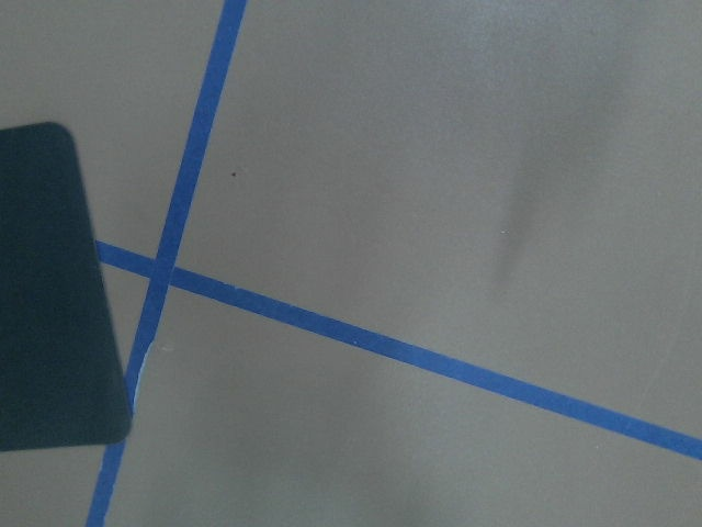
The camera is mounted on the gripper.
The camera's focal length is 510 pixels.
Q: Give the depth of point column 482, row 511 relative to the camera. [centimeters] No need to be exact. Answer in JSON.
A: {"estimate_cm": 26}
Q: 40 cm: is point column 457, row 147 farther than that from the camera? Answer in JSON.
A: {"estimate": false}
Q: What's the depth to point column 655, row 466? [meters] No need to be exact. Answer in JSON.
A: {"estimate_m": 0.25}
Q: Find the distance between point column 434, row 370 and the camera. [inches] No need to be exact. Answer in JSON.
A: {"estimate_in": 10}
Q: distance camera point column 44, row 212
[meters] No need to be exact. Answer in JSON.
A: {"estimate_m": 0.25}
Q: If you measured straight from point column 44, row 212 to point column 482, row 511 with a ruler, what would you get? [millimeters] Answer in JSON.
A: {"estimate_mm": 267}
